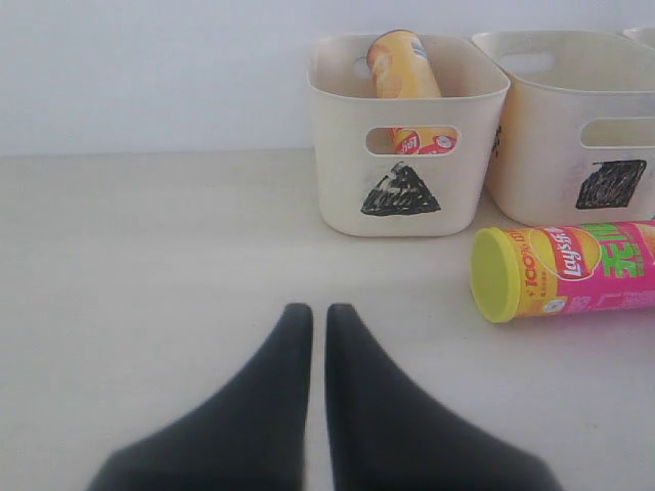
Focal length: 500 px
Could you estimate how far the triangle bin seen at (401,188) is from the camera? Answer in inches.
17.4

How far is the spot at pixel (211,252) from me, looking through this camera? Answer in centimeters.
47.4

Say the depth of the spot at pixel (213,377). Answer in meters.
0.348

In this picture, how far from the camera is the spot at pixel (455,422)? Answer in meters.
0.068

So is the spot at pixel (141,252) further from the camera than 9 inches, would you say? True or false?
true

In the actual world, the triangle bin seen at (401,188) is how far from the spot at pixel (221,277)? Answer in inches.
6.9

